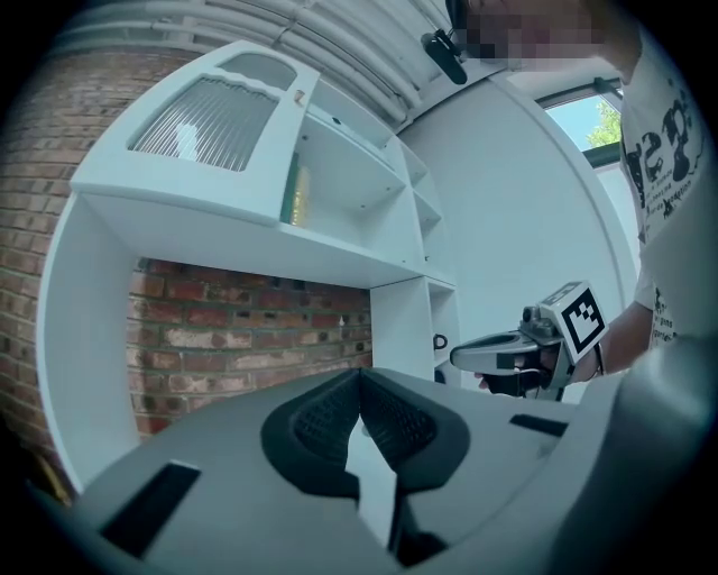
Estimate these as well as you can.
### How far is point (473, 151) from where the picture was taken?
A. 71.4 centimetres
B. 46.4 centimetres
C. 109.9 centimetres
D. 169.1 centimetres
A

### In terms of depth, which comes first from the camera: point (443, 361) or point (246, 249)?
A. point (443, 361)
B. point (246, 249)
B

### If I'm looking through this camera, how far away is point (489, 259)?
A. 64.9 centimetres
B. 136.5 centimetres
A

